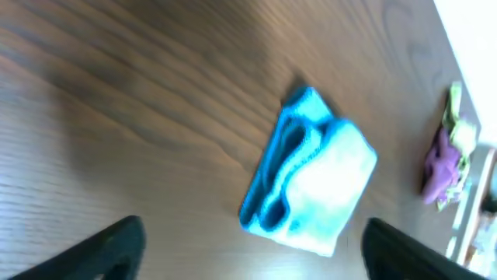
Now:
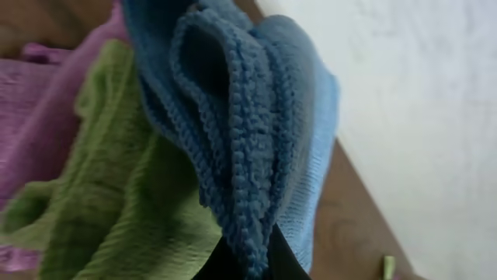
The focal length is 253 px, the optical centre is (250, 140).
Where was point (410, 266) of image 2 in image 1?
[476, 121]
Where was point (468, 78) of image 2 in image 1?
out of view
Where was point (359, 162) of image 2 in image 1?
out of view
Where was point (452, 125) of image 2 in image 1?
out of view
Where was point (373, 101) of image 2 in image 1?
out of view
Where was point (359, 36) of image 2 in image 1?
out of view
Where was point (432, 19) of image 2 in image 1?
out of view
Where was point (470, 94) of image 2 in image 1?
out of view
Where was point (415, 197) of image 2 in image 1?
out of view
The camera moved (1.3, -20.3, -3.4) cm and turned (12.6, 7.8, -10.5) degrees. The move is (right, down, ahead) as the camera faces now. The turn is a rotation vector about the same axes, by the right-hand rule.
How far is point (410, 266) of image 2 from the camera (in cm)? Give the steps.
Same point in image 1: (476, 121)
Lens distortion: small
Corrected for the turn = (476, 121) rotated by (-12.6, -7.8, 10.5) degrees = (420, 211)
Disparity in y = 211 − 266 = -55 px
Pixels from centre = 211 − 140 = 71 px
Depth = (focal length × move down − pixels from centre × move ahead) / disparity = (253 × (-20.3) − 71 × (-3.4)) / (-55) = (-5135.9 − (-241.4)) / (-55) = -4894.5 / (-55) = 89.0 cm
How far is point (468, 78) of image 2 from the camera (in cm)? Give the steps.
Same point in image 1: out of view, so can't triangulate
Depth by eye ≈ 24.3 cm
